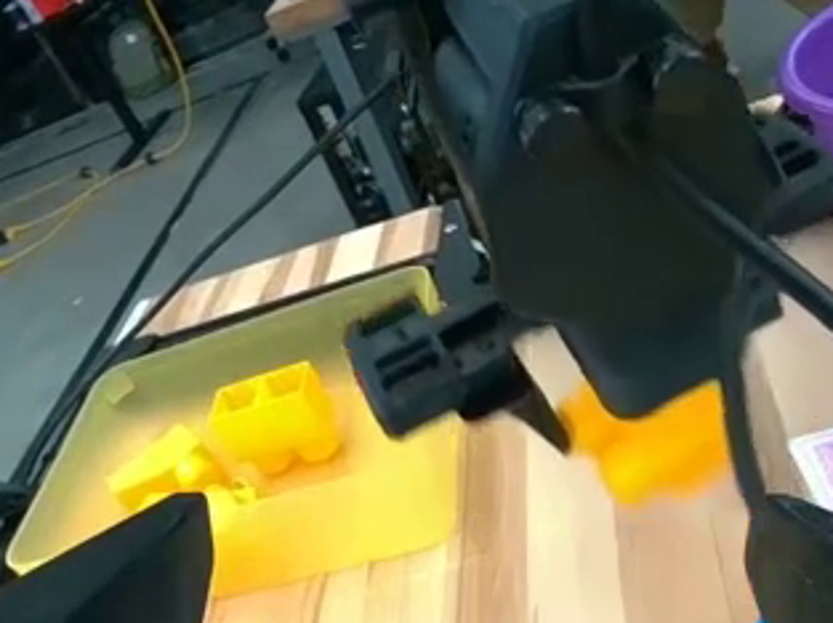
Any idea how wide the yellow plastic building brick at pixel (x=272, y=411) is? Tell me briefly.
The width across the yellow plastic building brick at pixel (x=272, y=411) works out to 7.3 centimeters.
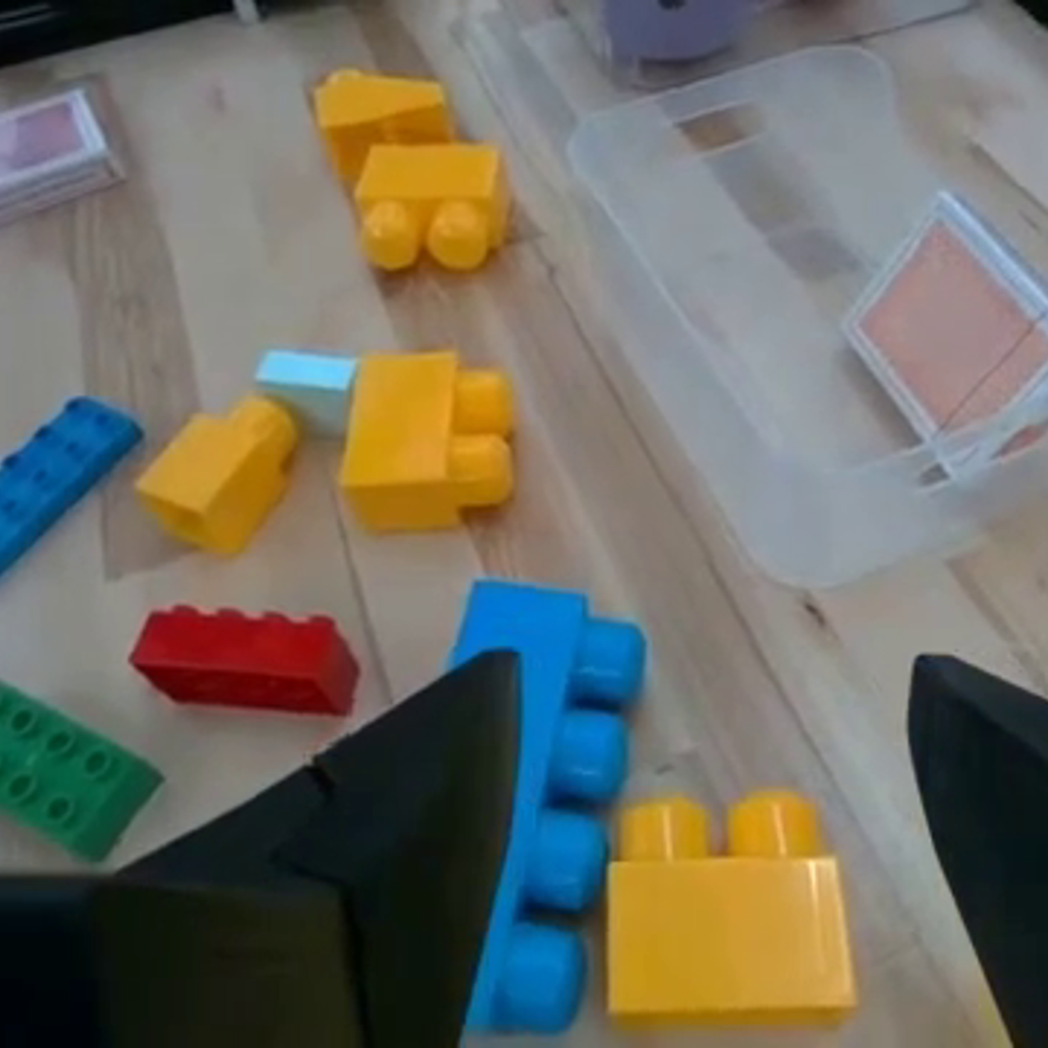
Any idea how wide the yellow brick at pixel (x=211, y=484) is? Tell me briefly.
The width across the yellow brick at pixel (x=211, y=484) works out to 4.2 centimeters.
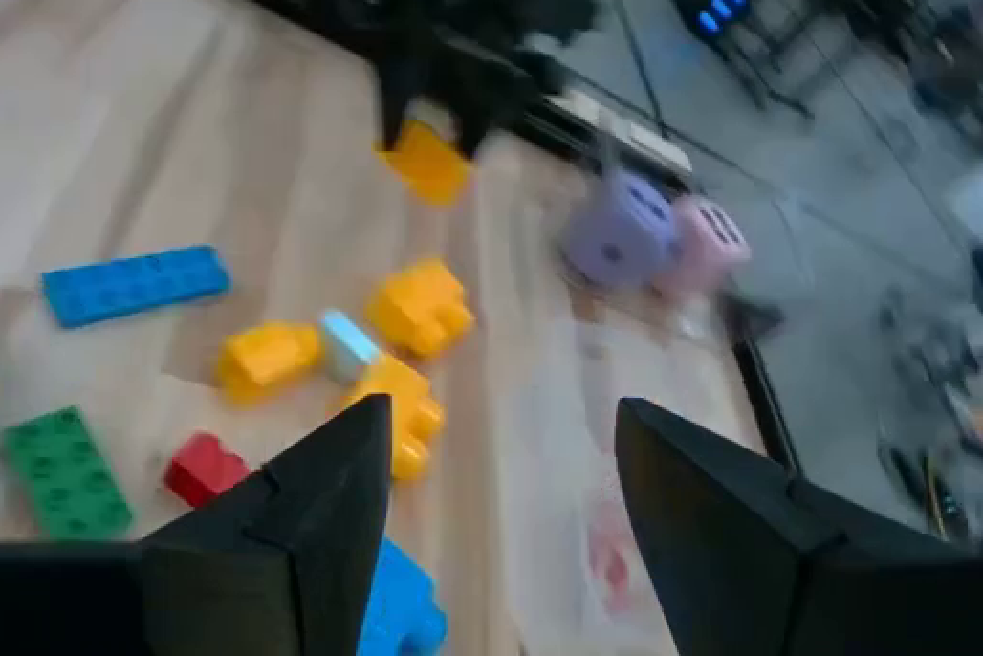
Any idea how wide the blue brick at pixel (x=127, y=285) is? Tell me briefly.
The width across the blue brick at pixel (x=127, y=285) works out to 3.1 centimeters.
